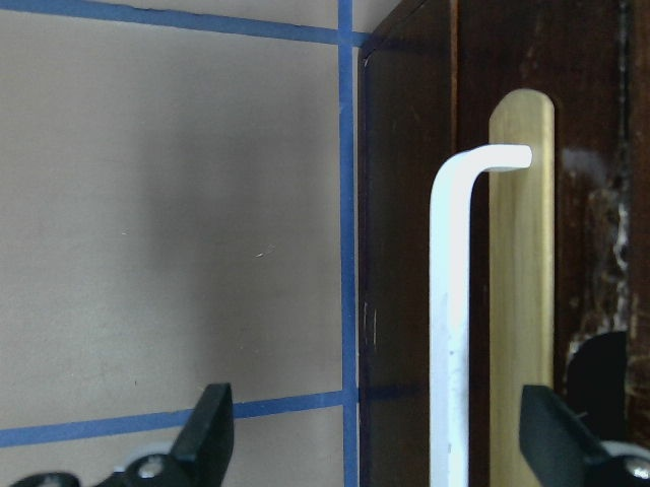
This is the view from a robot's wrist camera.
What's the 3D distance point x=508, y=133 to point x=263, y=58? 0.183 meters
Give me the depth of point x=87, y=407. 0.268 meters
What's the distance from my viewpoint to point x=592, y=49? 0.137 meters
Depth of point x=20, y=141 from the viewer? 0.256 meters
Estimate the distance from the camera to point x=508, y=133. 0.167 meters
Can you tell how far point x=217, y=183 is from the camera? 0.288 meters
From where the camera sits, does point x=263, y=58 lie nearer than point x=562, y=203? no
